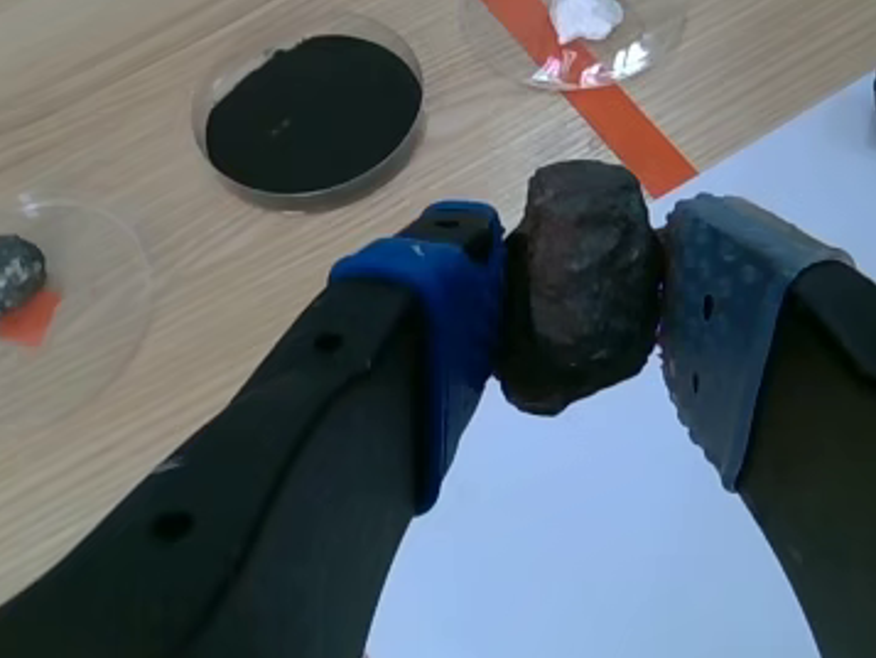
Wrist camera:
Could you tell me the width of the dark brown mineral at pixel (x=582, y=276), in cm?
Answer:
~2 cm.
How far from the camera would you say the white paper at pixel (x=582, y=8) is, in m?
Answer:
~0.38 m.
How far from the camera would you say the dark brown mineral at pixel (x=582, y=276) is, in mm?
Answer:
~133 mm.
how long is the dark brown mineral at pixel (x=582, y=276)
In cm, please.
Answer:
~3 cm.
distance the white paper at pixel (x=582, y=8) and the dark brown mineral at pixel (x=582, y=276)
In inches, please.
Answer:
~10 in.
